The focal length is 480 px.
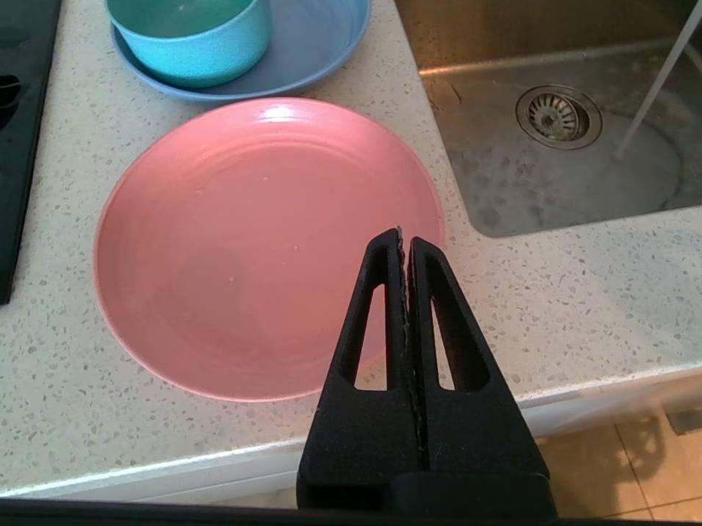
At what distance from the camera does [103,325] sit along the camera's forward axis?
0.929ft

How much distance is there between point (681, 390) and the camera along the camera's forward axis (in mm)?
306

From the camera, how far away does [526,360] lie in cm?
27.5

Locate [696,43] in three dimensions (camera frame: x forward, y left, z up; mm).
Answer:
(705, -516, 328)

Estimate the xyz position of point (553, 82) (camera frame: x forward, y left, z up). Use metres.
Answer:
(0.693, -0.296, 0.263)

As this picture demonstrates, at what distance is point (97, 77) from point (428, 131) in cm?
26.1

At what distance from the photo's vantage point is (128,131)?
0.349 metres

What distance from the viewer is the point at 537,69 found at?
0.705 metres

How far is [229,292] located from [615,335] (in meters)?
0.233

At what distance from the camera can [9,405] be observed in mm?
261

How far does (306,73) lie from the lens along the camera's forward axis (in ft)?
1.222

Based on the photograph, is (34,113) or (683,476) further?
(683,476)

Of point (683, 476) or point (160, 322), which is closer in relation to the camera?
point (160, 322)

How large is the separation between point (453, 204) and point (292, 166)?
112 millimetres

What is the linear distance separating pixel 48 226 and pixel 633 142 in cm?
68.2

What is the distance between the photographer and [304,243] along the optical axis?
0.997 ft

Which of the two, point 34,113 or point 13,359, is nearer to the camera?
point 13,359

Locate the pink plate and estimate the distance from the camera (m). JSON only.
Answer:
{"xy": [251, 242], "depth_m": 0.304}
